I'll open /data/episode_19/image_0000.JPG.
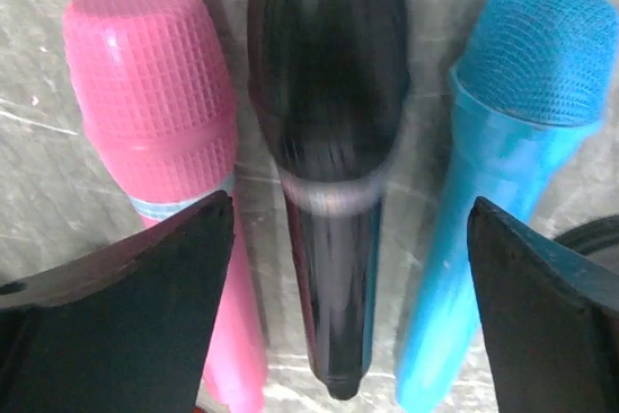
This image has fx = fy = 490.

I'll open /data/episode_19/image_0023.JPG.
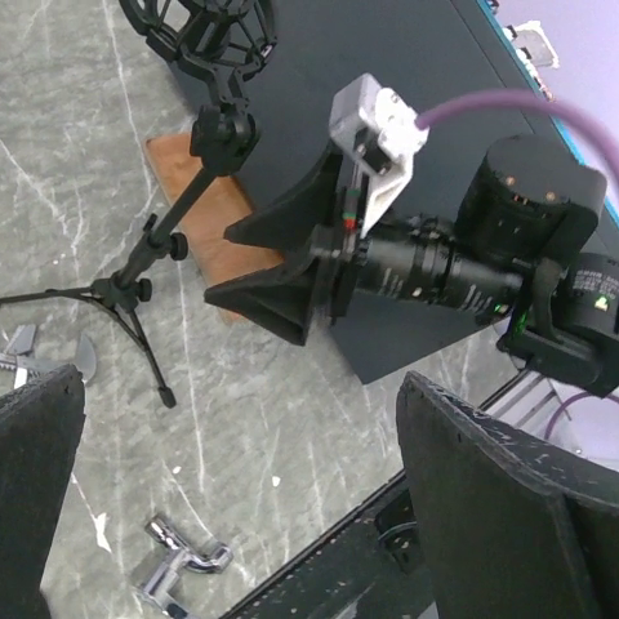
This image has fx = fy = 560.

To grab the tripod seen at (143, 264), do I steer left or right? left
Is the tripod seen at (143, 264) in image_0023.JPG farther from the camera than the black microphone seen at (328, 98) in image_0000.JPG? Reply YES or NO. YES
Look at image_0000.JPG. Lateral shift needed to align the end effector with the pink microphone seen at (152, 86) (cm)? left by 5.3 centimetres
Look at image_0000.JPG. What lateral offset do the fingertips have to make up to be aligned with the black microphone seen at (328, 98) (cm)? left by 0.5 centimetres
